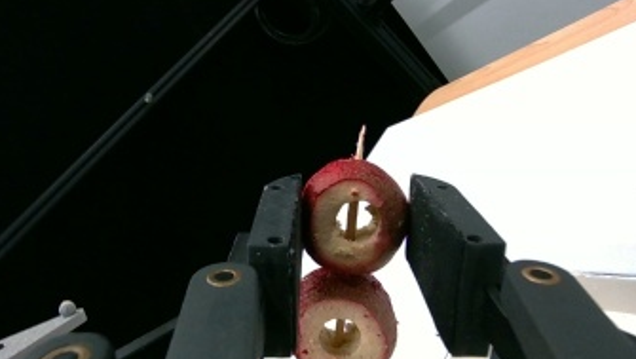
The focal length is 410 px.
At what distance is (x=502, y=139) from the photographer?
34.8cm

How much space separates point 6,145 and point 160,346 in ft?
4.283

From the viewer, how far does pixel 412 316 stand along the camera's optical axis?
0.917 ft

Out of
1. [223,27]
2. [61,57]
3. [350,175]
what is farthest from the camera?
[223,27]

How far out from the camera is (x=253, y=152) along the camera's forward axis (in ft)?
4.543

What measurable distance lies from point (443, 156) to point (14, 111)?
3.852 feet

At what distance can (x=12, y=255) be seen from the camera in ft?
3.547

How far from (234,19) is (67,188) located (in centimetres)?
72.7

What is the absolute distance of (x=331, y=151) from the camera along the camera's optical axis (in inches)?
59.41

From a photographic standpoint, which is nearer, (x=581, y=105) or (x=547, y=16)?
(x=581, y=105)

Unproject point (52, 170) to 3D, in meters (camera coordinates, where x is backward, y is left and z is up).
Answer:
(-1.125, 0.726, 0.026)

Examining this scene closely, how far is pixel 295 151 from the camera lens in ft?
4.758

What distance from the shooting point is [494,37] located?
1.587m

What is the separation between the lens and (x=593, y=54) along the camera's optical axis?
0.330 m

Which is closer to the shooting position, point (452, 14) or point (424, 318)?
point (424, 318)

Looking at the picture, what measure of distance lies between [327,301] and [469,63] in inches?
72.11

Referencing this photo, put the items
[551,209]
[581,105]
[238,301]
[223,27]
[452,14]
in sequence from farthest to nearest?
[452,14] → [223,27] → [581,105] → [551,209] → [238,301]

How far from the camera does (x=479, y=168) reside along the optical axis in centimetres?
34.5

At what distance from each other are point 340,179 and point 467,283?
0.114 feet

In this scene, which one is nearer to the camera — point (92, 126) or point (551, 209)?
point (551, 209)

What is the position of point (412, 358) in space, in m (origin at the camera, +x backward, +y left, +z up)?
(-0.251, -0.058, -0.110)

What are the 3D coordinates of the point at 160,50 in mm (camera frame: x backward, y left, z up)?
(-1270, 484, 396)

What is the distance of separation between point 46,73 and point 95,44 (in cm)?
15.5
